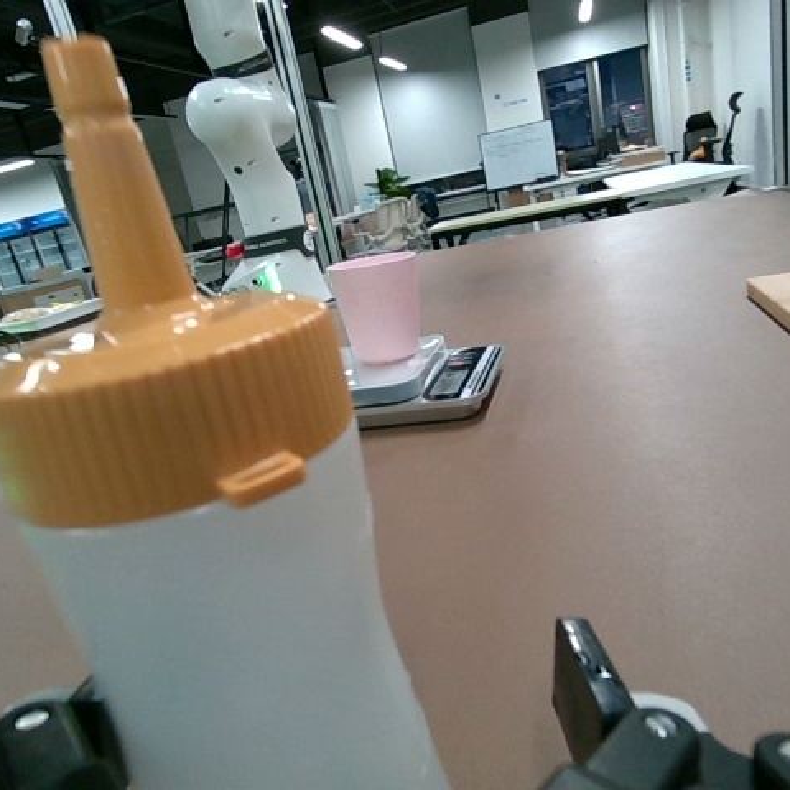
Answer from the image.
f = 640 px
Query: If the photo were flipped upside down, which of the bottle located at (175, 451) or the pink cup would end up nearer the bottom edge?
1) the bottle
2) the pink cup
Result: 2
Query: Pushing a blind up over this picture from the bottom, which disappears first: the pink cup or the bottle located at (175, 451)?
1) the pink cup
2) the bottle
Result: 2
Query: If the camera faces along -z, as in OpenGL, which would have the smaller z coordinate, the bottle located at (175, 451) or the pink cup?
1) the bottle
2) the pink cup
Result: 2
